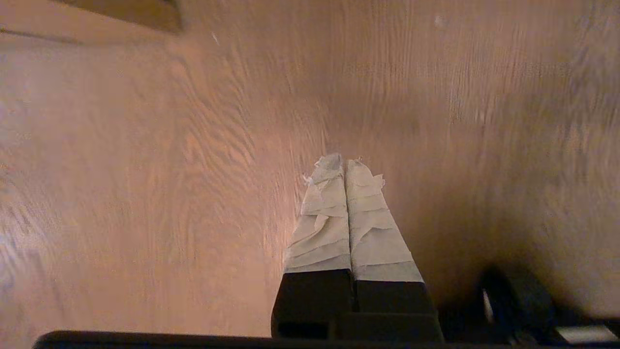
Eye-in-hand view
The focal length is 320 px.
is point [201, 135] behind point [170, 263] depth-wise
no
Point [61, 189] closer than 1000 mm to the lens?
yes
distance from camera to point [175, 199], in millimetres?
581 mm
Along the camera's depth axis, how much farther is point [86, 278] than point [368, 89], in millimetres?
124 mm
